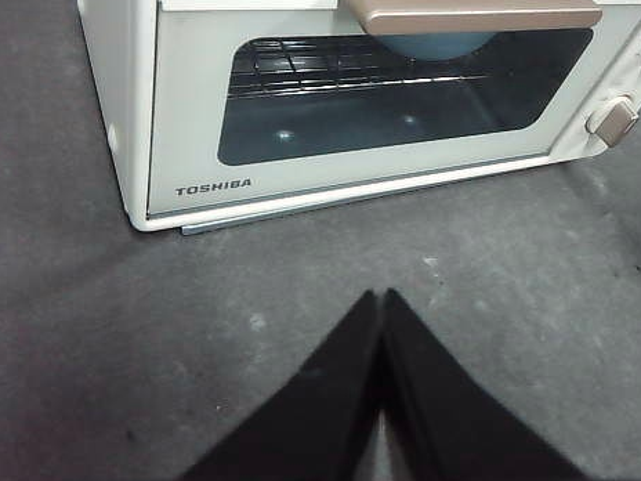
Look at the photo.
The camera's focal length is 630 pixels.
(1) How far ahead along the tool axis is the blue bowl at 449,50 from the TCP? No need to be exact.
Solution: 0.24 m
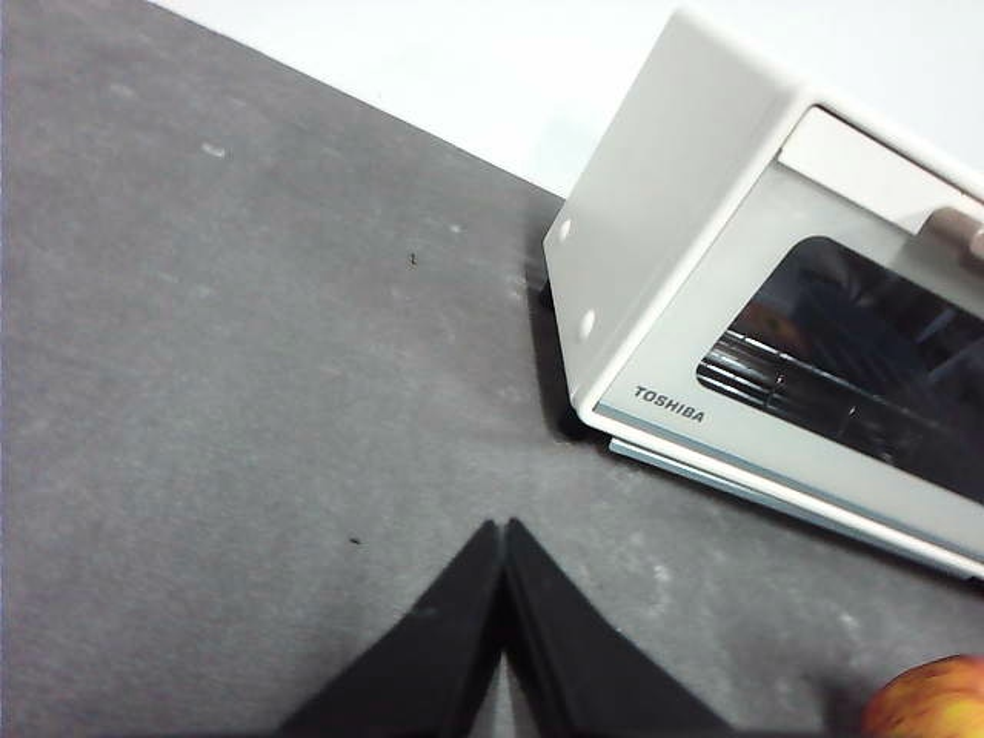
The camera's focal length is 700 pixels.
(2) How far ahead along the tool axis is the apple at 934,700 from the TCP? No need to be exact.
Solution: 0.11 m
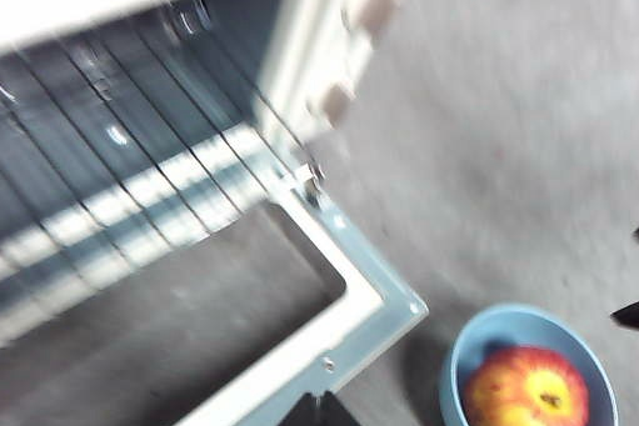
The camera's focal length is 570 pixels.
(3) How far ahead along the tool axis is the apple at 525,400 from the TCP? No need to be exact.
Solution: 0.20 m
